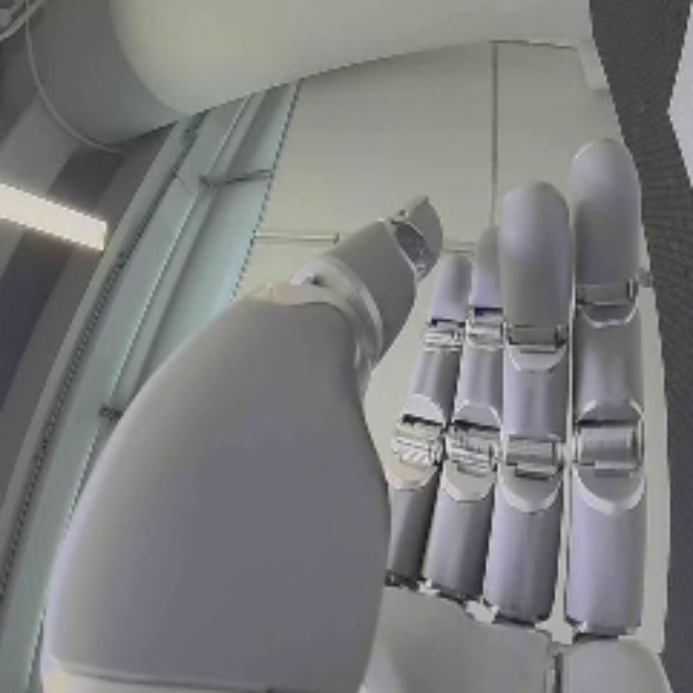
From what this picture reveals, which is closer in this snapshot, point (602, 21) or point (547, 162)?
point (602, 21)

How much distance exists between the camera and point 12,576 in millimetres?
1340

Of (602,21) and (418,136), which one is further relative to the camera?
(418,136)

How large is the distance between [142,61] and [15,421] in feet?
4.679

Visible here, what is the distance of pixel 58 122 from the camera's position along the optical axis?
1576 millimetres

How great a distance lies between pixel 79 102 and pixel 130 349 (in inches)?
40.91

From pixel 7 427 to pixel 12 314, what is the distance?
1.465 ft

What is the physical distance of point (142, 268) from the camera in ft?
6.044

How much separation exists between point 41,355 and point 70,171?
784 millimetres

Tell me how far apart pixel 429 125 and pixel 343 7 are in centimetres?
49.4

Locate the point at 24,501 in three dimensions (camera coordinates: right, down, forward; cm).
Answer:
(-151.7, 57.4, 141.2)

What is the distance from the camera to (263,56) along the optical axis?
4.058 ft

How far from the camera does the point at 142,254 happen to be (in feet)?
6.015

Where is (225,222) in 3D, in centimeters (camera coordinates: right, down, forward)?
(-60.8, -50.2, 188.3)

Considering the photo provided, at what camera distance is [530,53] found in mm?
1384

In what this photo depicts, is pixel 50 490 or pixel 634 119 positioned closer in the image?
pixel 634 119

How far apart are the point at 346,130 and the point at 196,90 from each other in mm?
631

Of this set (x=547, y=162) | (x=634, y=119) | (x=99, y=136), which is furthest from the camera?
(x=99, y=136)

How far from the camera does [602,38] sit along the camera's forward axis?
517 millimetres

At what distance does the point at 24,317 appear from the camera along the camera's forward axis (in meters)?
1.589

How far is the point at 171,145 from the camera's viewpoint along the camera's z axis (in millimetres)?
1877

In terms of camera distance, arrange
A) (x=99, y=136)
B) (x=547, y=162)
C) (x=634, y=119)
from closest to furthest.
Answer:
1. (x=634, y=119)
2. (x=547, y=162)
3. (x=99, y=136)

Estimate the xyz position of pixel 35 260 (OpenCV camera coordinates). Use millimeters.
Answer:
(-1582, -364, 1611)
